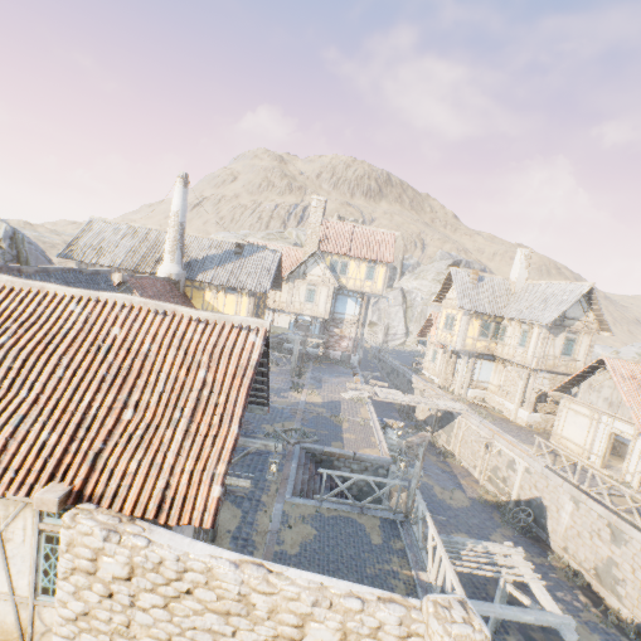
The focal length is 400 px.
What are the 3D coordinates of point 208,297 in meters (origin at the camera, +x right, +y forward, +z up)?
(-7.34, 26.70, 1.38)

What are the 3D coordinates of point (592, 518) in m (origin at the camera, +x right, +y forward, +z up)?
(11.69, 16.59, -8.53)

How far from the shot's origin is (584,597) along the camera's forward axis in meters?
15.2

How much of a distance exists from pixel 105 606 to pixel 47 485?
83.1 inches

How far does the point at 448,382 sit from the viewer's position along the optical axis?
112 ft

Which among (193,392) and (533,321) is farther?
(533,321)

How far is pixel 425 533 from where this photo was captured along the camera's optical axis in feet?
41.1

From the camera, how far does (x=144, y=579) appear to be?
5722 mm

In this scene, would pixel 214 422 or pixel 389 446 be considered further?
pixel 389 446

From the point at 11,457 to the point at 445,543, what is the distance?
11.9 metres

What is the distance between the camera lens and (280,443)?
991 cm

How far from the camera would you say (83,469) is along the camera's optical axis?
6.68 meters

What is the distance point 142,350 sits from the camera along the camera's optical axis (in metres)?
8.30

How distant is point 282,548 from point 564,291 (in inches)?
993

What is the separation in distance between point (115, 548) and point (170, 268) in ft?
70.7

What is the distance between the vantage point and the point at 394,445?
25.3 m

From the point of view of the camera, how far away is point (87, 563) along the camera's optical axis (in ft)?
19.3

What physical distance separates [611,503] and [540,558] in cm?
392

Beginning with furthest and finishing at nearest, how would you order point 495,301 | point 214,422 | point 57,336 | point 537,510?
1. point 495,301
2. point 537,510
3. point 57,336
4. point 214,422

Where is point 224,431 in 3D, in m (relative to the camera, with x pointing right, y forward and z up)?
(-1.76, 7.31, -2.06)

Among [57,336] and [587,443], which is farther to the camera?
[587,443]

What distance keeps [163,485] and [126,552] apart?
1.09 m

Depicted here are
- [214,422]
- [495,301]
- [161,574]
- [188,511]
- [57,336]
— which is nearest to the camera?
[161,574]
